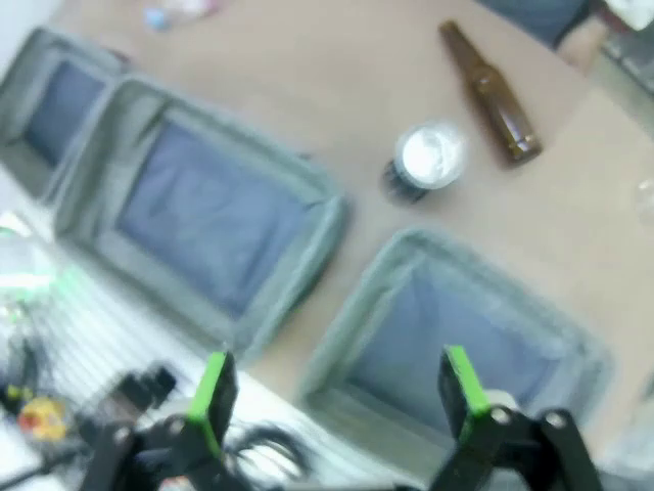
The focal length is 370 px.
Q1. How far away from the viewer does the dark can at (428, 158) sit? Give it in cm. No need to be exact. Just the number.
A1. 28

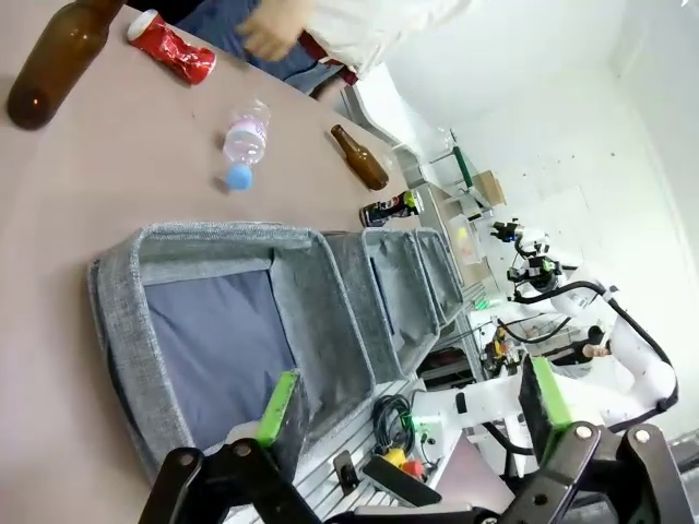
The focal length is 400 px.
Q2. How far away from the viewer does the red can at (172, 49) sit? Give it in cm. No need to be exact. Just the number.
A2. 41

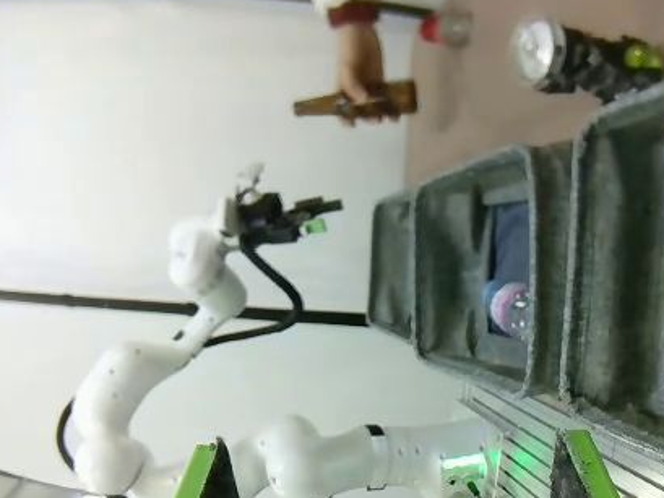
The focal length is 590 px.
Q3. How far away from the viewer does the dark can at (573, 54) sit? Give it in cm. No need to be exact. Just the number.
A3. 39

